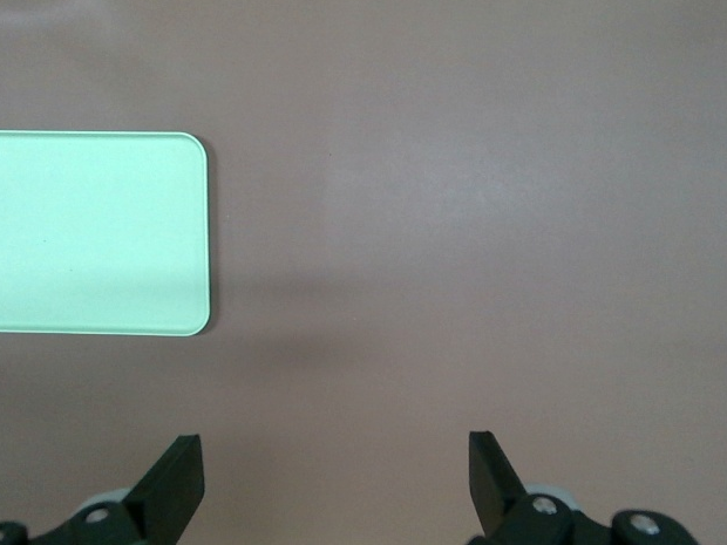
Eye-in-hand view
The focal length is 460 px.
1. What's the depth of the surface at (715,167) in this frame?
56.5 cm
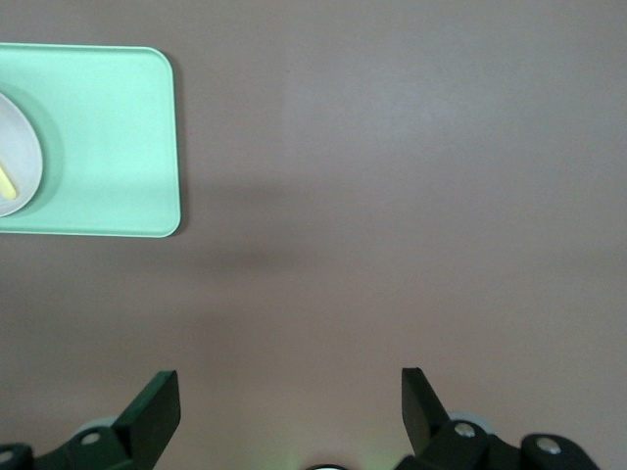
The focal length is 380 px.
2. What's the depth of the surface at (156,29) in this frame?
50.9 cm
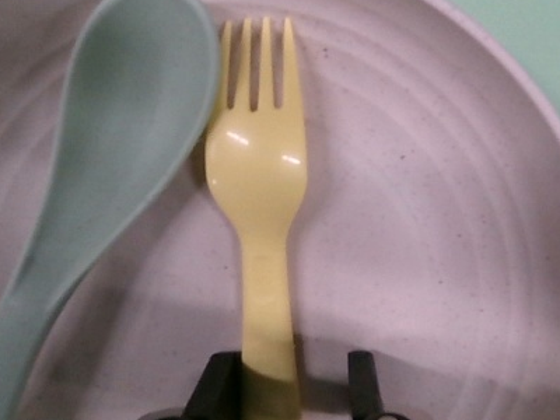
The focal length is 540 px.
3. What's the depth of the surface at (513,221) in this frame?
14.5 cm
